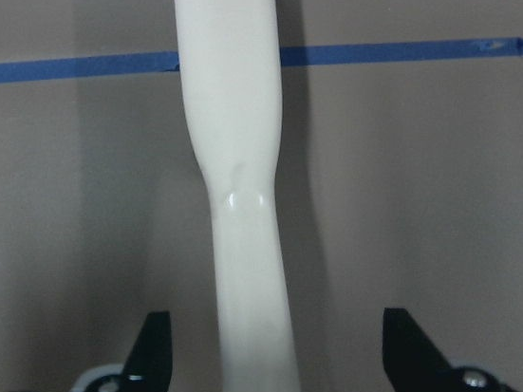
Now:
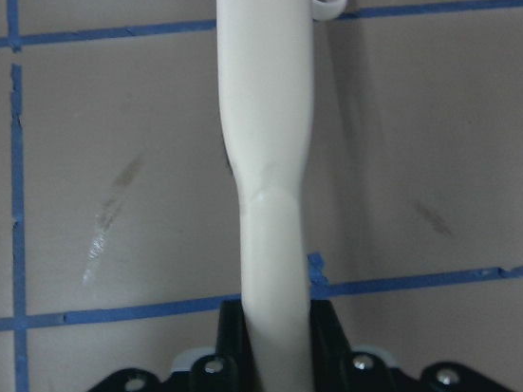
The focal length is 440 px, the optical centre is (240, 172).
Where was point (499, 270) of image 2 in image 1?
[518, 41]
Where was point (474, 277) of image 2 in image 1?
[480, 53]
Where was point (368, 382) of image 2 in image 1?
on the gripper
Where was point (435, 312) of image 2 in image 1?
[414, 103]
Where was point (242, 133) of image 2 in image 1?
moved
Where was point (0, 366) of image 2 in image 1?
out of view
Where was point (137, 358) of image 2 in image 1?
out of view
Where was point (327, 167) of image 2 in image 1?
out of view
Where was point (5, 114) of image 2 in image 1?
out of view
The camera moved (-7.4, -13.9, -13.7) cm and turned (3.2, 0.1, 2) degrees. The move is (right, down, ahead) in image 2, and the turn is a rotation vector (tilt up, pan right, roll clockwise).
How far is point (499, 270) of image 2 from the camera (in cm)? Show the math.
Match in image 1: (518, 41)
Lens distortion: small
Without the rotation = (518, 41) rotated by (-3.2, -0.1, -2) degrees = (508, 58)
Shift in y = 58 - 270 = -212 px
Pixels from centre = 58 - 172 = -114 px
Depth = (focal length * move down - pixels from centre * move ahead) / shift = (440 * (-13.9) - (-114) * (-13.7)) / (-212) = (-6116 - 1561.8) / (-212) = -7677.8 / (-212) = 36.2 cm
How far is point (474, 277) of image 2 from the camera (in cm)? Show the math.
Match in image 1: (480, 53)
Lens distortion: small
Without the rotation = (480, 53) rotated by (-3.2, -0.1, -2) degrees = (472, 71)
Shift in y = 71 - 277 = -206 px
Pixels from centre = 71 - 172 = -101 px
Depth = (focal length * move down - pixels from centre * move ahead) / shift = (440 * (-13.9) - (-101) * (-13.7)) / (-206) = (-6116 - 1383.7) / (-206) = -7499.7 / (-206) = 36.4 cm
